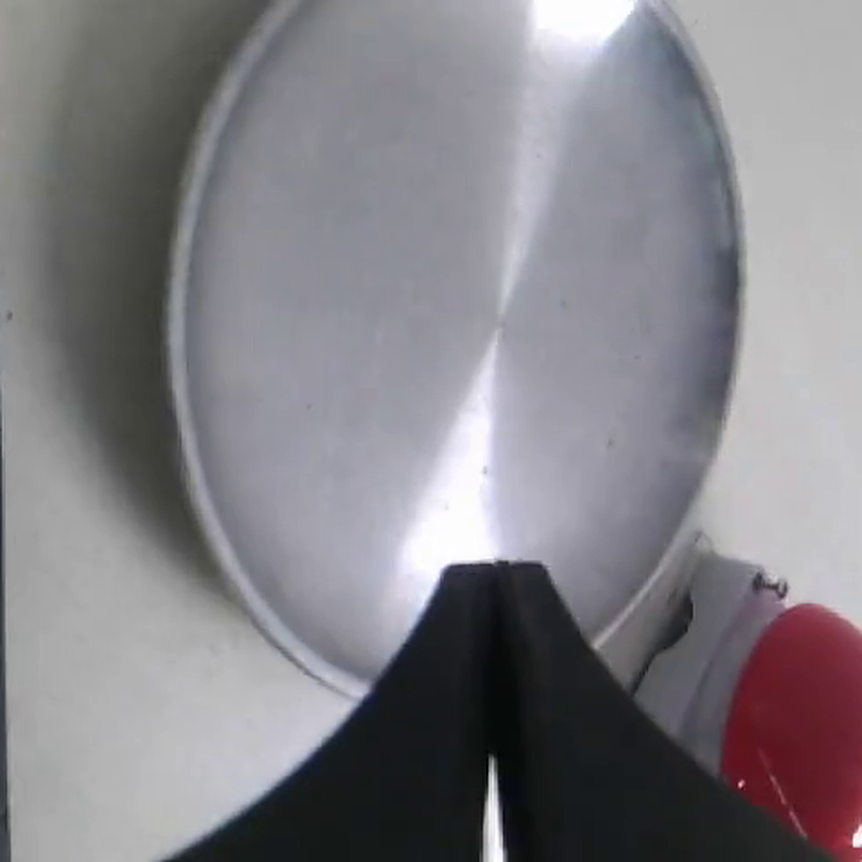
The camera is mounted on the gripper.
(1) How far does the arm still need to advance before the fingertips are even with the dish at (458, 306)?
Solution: Looks like 12.4 centimeters.
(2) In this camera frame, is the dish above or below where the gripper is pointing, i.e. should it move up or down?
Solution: Up, in its own frame.
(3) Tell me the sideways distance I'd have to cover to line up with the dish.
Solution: From here, 1.0 centimeters to the left.
